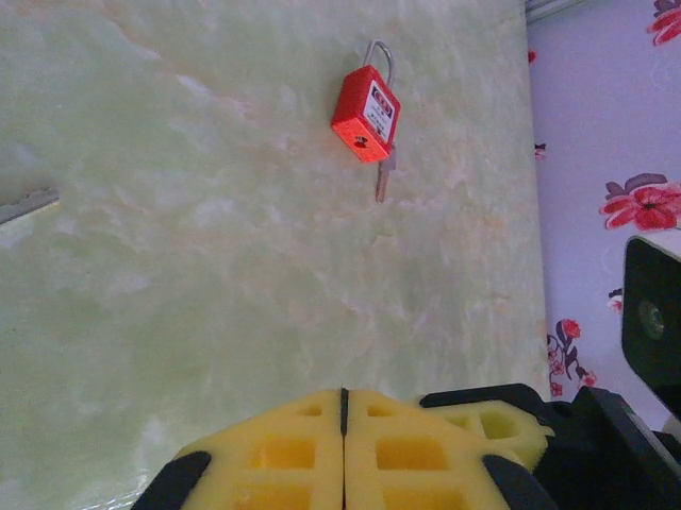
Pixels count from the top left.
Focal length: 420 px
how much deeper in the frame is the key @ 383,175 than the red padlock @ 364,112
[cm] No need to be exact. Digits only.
5
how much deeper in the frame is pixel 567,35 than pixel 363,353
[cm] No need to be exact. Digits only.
42
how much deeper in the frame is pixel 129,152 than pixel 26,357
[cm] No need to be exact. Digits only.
3
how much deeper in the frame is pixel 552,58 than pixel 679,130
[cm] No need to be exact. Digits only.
12
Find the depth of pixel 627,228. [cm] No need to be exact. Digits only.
60
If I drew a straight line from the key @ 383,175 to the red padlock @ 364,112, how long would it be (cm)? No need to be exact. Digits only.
6
